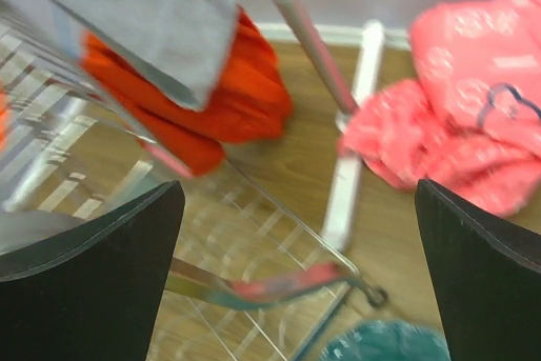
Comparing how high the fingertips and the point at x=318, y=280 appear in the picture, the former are higher.
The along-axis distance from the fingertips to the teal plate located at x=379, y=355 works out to 2.1 centimetres.
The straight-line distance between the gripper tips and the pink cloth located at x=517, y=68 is 41.5 centimetres.
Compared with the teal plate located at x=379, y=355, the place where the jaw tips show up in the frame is higher.
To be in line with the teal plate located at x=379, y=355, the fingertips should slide 7.6 centimetres to the right.
